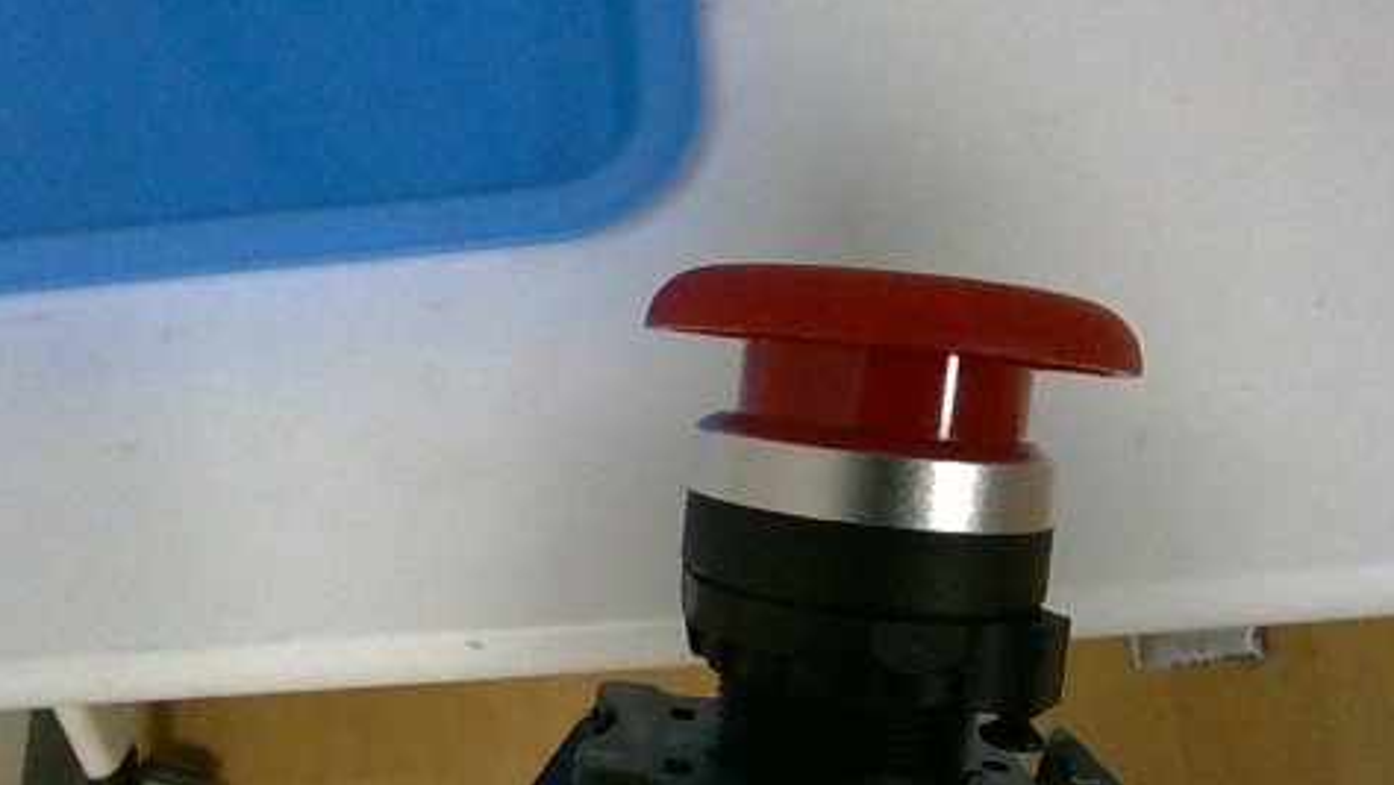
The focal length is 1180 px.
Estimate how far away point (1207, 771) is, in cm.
102.4
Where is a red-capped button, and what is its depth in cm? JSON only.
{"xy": [866, 360], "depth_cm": 8.4}
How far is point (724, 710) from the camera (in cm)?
9.1
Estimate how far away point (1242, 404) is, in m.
0.276
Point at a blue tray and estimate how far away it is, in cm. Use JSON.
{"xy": [219, 13], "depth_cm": 32.4}
